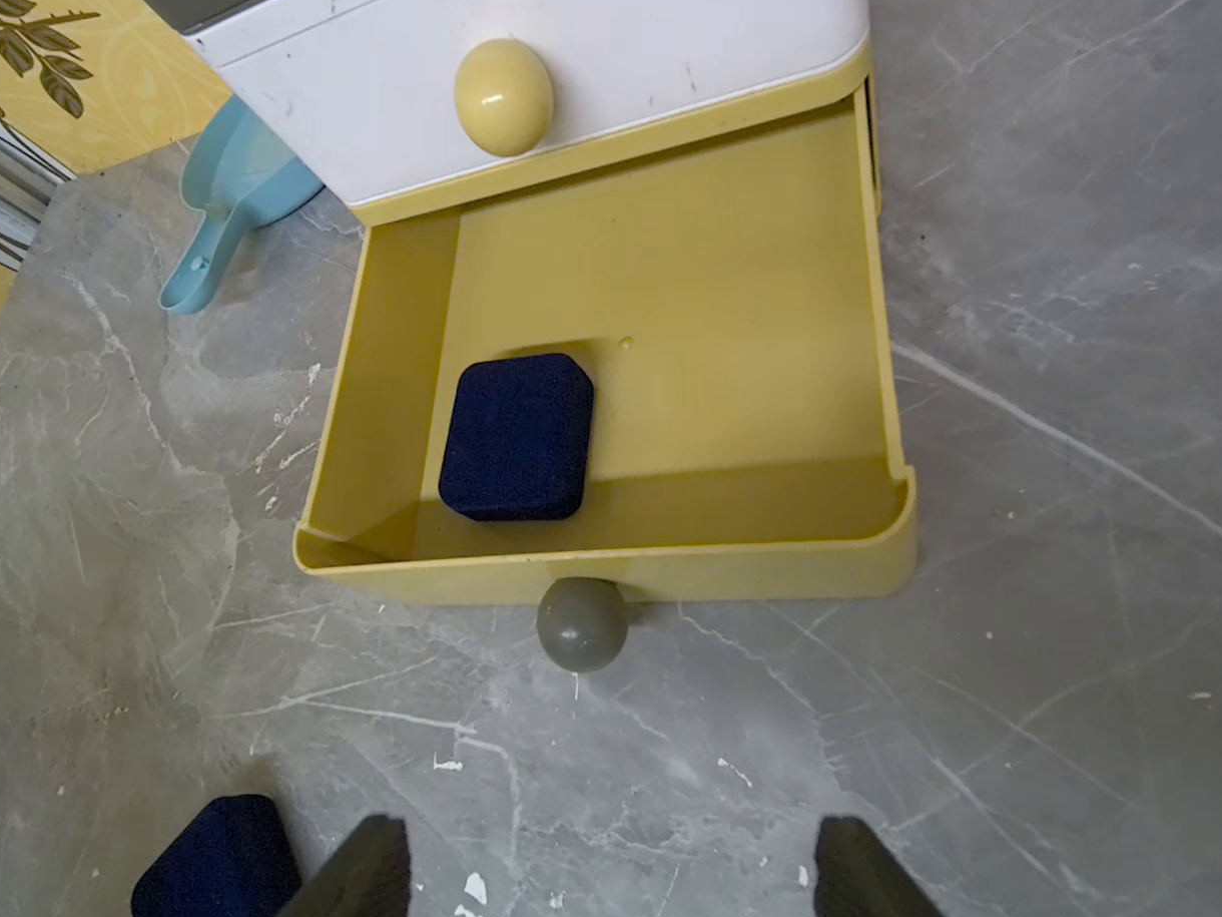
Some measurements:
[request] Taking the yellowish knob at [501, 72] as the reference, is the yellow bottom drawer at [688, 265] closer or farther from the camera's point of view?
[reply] farther
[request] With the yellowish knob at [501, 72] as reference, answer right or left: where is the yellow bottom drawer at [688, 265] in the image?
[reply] right
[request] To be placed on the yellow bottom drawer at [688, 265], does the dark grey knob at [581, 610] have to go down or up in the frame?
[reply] up
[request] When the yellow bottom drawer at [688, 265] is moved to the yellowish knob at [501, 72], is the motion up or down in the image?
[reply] up
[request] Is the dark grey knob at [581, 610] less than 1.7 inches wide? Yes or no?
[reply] yes
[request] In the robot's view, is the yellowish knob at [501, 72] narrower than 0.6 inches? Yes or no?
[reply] no
